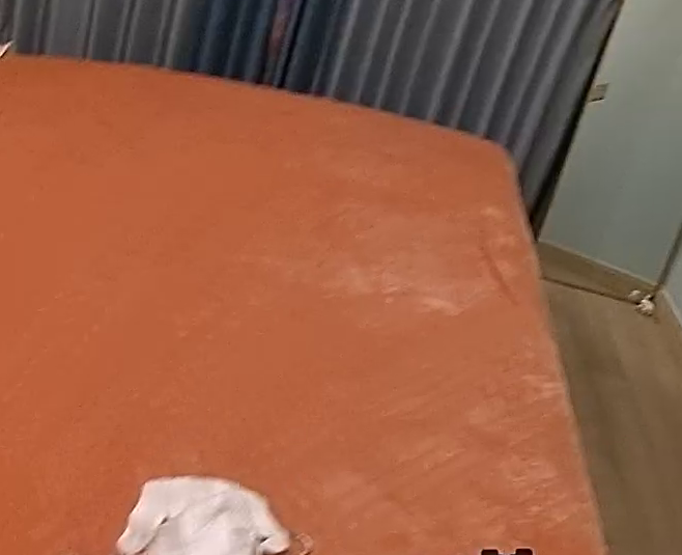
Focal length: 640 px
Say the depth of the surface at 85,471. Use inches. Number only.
18.8
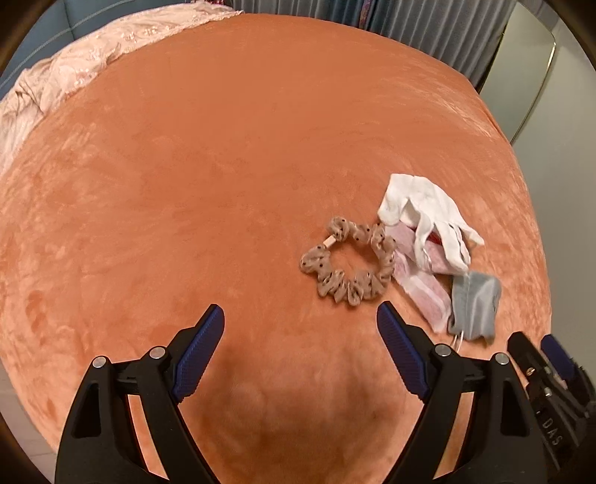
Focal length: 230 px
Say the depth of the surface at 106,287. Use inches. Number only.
5.9
